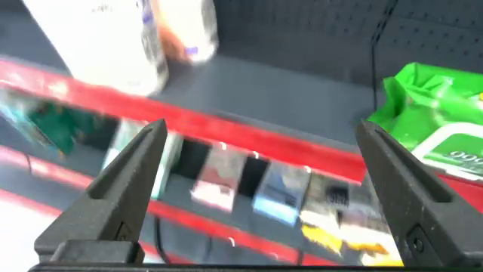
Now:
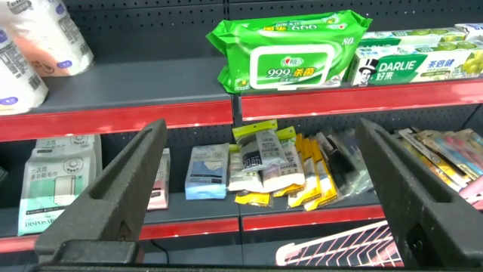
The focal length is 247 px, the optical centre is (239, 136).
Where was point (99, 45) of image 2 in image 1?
[225, 32]
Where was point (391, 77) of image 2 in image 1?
out of view
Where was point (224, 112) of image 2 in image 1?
[356, 170]
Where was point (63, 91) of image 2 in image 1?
[181, 79]
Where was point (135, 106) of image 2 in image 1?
[255, 127]
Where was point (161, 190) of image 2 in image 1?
[231, 189]
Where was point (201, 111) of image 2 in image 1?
[329, 159]
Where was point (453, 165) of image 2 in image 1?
out of view
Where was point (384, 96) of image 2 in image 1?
out of view
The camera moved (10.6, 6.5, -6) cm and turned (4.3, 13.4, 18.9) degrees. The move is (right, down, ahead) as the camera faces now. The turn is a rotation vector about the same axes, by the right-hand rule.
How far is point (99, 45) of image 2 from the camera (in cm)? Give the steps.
Same point in image 1: (225, 32)
Lens distortion: small
Without the rotation = (225, 32) rotated by (-4.3, -13.4, -18.9) degrees = (136, 68)
Disparity in x = 136 − 99 = 37 px
Pixels from centre = 136 − 239 = -103 px
Depth = (focal length × move right − pixels from centre × move ahead) ÷ disparity = (247 × 10.6 − (-103) × (-6)) ÷ 37 = (2618.2 − 618) ÷ 37 = 2000.2 ÷ 37 = 54.1 cm
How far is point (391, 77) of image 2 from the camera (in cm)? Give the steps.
Same point in image 1: out of view, so can't triangulate
Estimated depth ≈ 38.1 cm
